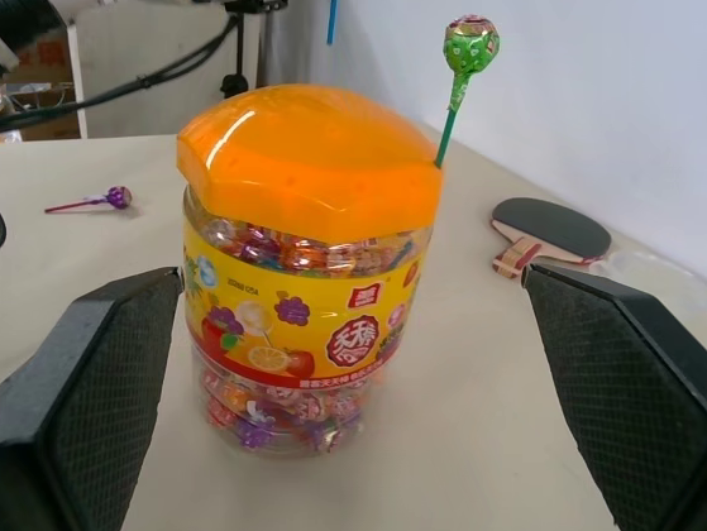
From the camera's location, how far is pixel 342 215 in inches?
8.59

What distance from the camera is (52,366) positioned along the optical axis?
0.061 meters

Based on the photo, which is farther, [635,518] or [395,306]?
[395,306]

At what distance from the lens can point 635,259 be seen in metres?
0.617

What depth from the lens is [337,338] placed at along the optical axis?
26.1cm

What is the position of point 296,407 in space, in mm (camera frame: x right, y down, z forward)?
(-34, 83, 291)

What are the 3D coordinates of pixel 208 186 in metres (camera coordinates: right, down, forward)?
(-0.065, -0.035, 0.218)

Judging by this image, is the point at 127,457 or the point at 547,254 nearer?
the point at 127,457

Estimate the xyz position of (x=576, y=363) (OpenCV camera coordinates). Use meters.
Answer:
(0.037, 0.016, 0.086)

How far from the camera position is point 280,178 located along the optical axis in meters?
0.214

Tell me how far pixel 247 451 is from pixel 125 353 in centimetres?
26.5

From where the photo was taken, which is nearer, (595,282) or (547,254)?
(595,282)

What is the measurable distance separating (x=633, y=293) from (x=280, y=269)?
0.175 metres

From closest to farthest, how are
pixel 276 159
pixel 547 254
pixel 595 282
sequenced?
pixel 595 282 < pixel 276 159 < pixel 547 254

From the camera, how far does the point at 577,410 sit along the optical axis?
3.34 inches

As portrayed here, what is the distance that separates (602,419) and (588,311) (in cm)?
1.7

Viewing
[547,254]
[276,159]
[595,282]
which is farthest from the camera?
[547,254]

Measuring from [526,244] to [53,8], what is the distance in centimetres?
49.4

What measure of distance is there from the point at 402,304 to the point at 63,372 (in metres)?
0.226

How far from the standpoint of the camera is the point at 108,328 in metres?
0.068

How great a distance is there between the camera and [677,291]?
570mm

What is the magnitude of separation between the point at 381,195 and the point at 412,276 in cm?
6.5

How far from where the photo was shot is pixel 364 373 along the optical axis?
29.1 centimetres
